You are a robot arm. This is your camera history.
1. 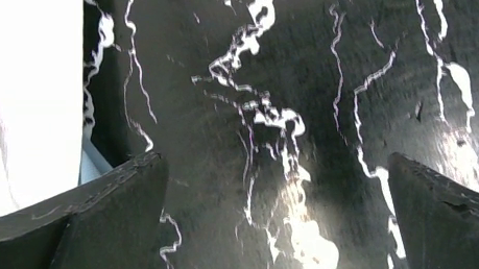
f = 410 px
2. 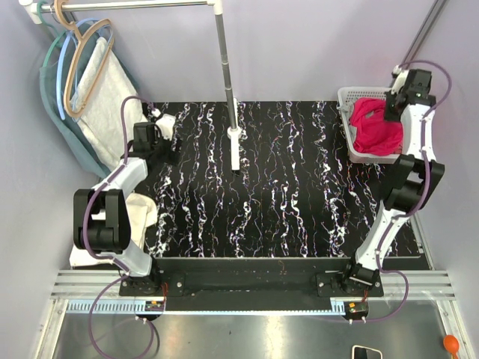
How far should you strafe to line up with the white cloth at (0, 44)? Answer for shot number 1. Close to 15.5cm to the left.
